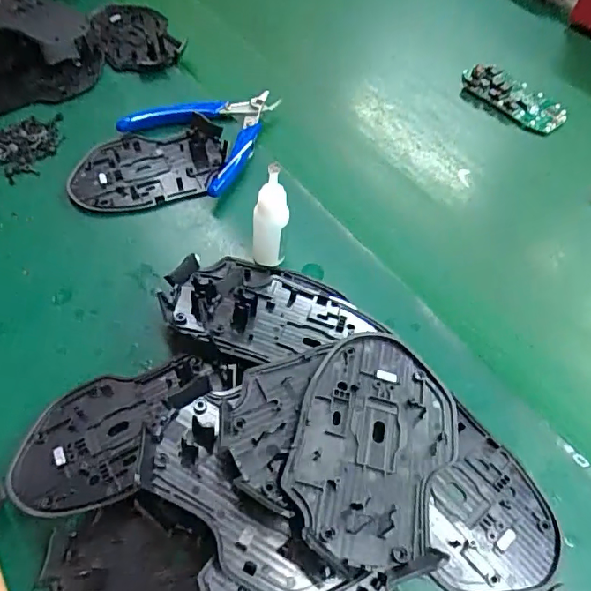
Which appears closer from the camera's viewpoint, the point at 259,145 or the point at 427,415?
the point at 427,415

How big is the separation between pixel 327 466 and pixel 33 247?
25.0 centimetres

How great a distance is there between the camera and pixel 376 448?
9.16 inches

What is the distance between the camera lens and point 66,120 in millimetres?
403

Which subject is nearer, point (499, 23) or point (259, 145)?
point (259, 145)

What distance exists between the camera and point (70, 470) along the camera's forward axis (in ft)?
0.811

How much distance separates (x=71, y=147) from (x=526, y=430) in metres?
0.377

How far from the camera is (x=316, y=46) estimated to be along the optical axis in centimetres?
62.5

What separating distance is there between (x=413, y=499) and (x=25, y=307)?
25.8 centimetres

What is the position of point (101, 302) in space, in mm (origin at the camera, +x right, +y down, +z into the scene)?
(-124, 5, 319)

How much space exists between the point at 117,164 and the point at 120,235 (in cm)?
6.3

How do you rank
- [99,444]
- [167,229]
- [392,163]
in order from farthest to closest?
[392,163] → [167,229] → [99,444]

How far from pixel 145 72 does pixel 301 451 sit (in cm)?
37.2

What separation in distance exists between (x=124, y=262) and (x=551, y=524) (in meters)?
0.295

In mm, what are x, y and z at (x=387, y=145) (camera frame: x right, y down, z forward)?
(77, -125, 414)

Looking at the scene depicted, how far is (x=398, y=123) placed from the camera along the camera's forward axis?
1.411 ft

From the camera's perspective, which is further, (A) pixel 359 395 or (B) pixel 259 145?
(B) pixel 259 145

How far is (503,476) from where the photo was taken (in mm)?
261

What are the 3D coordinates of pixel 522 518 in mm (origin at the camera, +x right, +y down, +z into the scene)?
(115, 113, 251)

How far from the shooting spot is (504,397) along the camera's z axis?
289 millimetres

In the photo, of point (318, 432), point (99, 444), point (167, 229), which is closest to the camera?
point (318, 432)

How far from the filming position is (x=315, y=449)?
0.742 ft

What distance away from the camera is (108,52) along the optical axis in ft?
1.493
